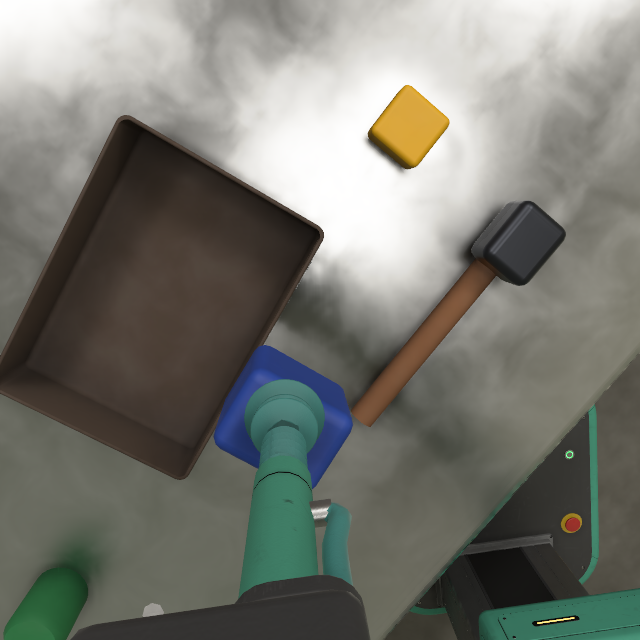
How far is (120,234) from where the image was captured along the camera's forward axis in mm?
438

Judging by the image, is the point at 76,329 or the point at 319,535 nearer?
the point at 76,329

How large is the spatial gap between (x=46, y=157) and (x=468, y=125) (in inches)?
13.02

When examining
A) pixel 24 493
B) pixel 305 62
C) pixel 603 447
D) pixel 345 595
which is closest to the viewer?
pixel 345 595

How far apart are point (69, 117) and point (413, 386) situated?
350 millimetres

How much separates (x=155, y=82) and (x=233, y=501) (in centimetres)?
35.3

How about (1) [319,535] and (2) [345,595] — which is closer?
(2) [345,595]

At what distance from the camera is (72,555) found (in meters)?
0.496

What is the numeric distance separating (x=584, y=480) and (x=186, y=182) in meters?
1.136

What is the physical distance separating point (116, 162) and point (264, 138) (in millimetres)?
112

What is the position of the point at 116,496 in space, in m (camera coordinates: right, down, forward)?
(-0.179, 0.155, 0.487)

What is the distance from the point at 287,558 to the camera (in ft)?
0.399

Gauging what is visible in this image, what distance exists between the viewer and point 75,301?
44.6cm

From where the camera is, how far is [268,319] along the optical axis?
449 millimetres

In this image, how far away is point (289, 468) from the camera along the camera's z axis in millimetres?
164

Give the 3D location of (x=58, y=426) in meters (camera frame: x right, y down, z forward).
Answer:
(-0.222, 0.091, 0.472)

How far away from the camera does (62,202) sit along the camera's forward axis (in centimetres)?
43.6

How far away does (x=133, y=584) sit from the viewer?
0.505 m

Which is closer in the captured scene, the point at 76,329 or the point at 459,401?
the point at 76,329

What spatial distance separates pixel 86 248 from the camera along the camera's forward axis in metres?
0.438

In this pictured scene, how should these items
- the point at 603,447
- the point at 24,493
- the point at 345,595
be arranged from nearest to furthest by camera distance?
the point at 345,595, the point at 24,493, the point at 603,447

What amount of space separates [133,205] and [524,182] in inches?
12.35

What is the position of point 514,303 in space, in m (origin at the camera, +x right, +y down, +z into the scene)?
(0.165, -0.014, 0.472)
